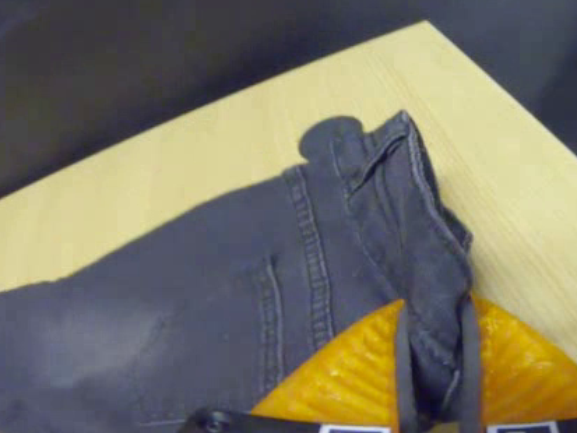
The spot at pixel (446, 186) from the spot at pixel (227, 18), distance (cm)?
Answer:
Straight line: 31.3 cm.
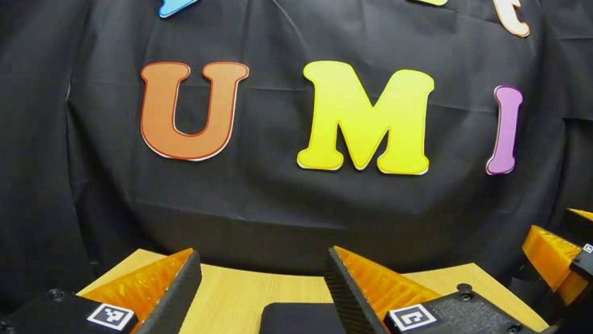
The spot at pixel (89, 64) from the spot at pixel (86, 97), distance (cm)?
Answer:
Straight line: 12.4 cm.
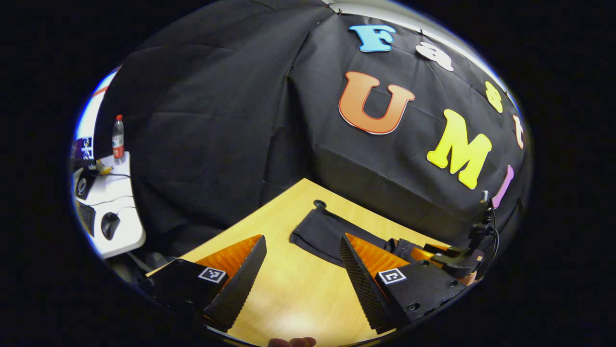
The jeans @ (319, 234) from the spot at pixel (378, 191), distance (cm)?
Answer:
Straight line: 35.2 cm.
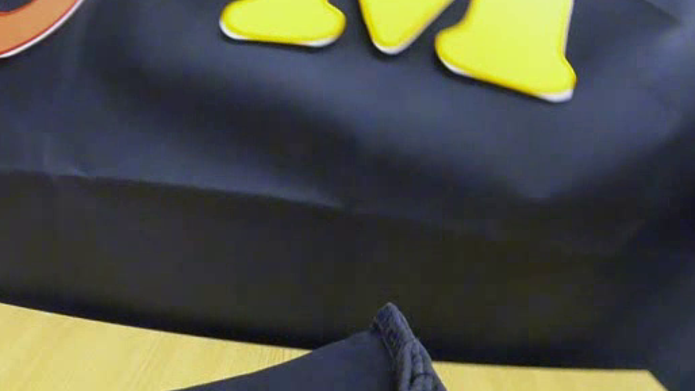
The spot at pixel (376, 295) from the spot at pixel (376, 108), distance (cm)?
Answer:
Straight line: 21.8 cm.
